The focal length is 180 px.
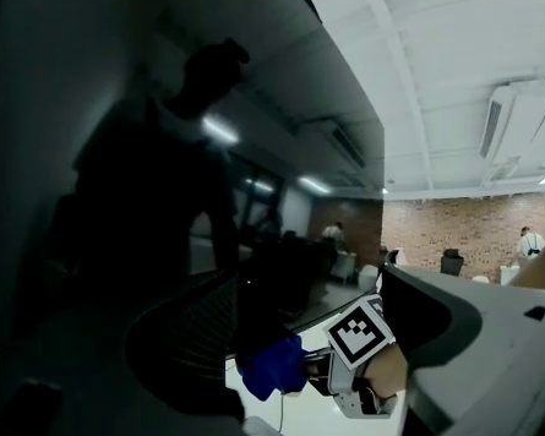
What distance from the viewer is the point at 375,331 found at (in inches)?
7.77

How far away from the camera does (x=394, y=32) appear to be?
2.711ft

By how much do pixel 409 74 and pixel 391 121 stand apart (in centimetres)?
94.6

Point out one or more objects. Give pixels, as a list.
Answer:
- blue cloth (273,366)

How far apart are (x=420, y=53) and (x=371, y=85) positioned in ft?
2.209

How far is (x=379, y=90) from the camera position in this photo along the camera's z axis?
1571 mm

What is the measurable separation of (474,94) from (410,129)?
1.073m

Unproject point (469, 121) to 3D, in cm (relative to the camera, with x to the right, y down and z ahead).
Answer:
(269.1, -122.3, 139.2)

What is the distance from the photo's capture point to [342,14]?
85.6 cm

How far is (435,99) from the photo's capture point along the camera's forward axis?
1.355 metres

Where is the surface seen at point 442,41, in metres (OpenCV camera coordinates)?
(1.409, -1.498, 0.675)

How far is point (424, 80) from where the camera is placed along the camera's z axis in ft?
3.860

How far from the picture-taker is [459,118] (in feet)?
4.676

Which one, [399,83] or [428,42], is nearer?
[428,42]

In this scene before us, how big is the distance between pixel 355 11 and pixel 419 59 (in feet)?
2.674

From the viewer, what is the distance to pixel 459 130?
1.631 metres
